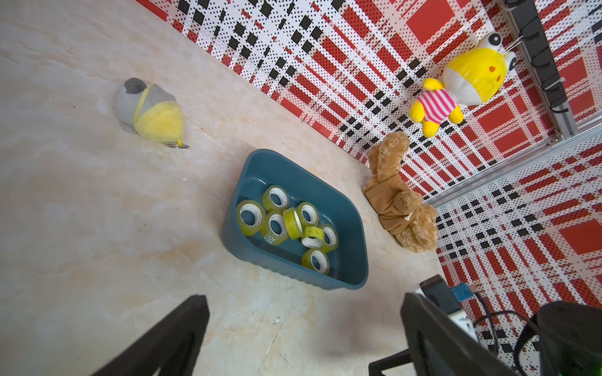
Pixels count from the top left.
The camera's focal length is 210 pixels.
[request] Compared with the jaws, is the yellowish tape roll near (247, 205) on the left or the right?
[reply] Left
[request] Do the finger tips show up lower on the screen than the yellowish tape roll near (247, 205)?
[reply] Yes
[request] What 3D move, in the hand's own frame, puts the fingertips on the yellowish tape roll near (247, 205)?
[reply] 8.6 cm to the left; 8.3 cm down; 21.3 cm forward
